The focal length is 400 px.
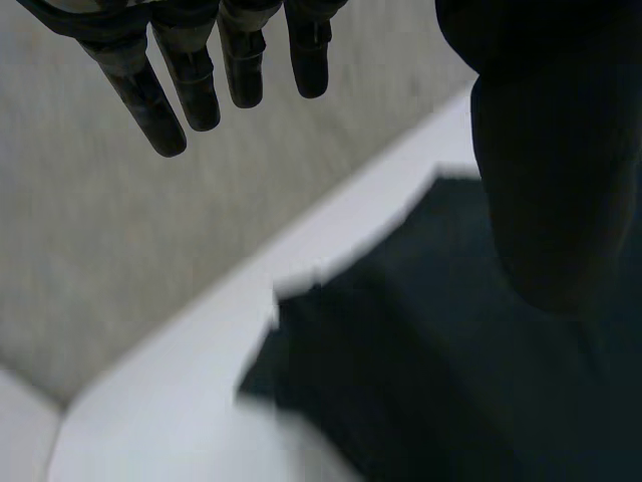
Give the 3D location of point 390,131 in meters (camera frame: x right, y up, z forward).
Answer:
(0.123, 0.203, 0.707)

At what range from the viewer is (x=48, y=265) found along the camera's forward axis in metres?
0.536

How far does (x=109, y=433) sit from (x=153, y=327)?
0.556ft

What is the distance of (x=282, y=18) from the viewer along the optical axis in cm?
58.9

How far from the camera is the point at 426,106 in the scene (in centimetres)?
72.5

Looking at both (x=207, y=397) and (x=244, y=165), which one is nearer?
(x=207, y=397)

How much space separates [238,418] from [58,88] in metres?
0.460

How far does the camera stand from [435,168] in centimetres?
56.6

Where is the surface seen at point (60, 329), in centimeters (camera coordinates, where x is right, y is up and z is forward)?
(-37.5, -12.3, 56.1)

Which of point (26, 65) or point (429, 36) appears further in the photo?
point (429, 36)

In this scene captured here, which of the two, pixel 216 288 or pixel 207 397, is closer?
pixel 207 397

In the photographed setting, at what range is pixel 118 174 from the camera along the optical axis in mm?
547

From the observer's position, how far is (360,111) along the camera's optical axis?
0.674 meters

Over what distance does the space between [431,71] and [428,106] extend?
0.061 meters

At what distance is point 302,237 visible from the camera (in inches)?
24.37

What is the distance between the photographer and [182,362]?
0.521 metres

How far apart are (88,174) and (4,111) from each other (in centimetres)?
11.1

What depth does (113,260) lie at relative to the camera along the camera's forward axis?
0.570 meters

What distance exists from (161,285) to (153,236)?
0.078 meters

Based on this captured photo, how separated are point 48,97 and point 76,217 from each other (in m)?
0.155

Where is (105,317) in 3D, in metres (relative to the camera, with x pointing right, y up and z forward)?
(-0.322, -0.110, 0.583)
